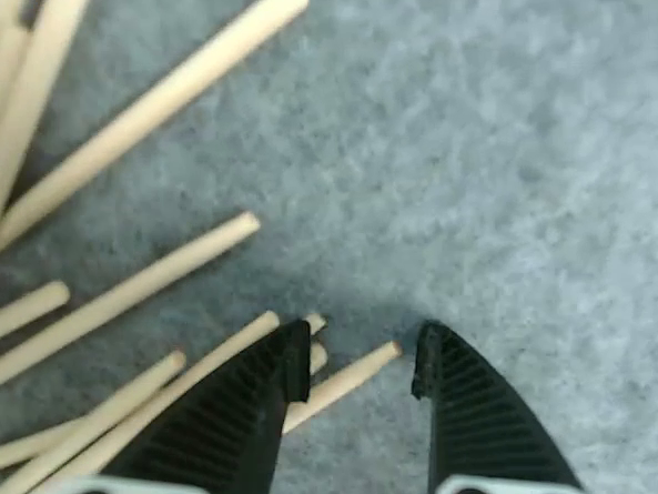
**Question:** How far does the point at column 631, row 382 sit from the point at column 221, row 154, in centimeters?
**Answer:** 11.3

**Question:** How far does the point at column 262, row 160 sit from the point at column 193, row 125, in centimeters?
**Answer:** 1.5

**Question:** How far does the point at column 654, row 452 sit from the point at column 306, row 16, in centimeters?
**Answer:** 14.0

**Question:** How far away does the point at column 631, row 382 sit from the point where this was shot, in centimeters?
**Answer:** 12.4

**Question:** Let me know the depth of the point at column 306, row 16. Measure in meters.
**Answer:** 0.091

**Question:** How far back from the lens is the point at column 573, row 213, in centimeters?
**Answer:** 10.5

